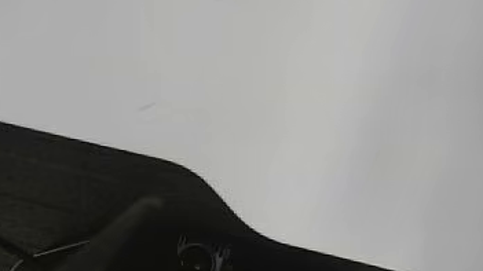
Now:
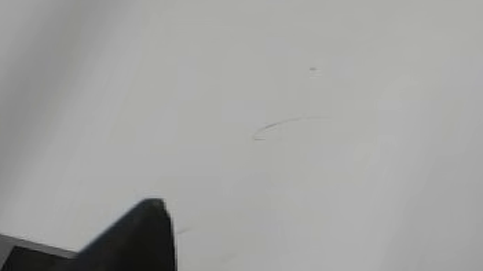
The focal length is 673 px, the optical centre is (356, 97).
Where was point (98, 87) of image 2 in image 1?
out of view
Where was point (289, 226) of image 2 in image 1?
[264, 103]
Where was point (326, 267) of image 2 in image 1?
[307, 149]
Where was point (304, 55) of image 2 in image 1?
out of view
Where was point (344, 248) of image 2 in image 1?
[325, 128]
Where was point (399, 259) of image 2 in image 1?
[385, 140]
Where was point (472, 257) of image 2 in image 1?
[463, 138]
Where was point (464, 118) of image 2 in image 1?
out of view
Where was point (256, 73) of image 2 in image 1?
out of view
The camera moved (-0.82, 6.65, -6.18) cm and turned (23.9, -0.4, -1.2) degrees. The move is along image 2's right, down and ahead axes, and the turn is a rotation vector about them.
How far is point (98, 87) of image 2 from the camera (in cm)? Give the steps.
Match in image 1: out of view, so can't triangulate
Depth ≈ 42.4 cm
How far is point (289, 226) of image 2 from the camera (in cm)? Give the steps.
Match in image 1: (264, 103)
Lens distortion: small
With the camera's turn undone = (264, 103) rotated by (-23.9, 0.4, 1.2) degrees = (257, 400)
Shift in y = 400 - 226 = 174 px
Pixels from centre = 400 - 97 = 303 px
Depth = (focal length × move down - pixels from centre × move ahead) / shift = (673 × 6.65 - 303 × (-6.18)) / 174 = (4475.45 - (-1872.54)) / 174 = 6347.99 / 174 = 36.5 cm
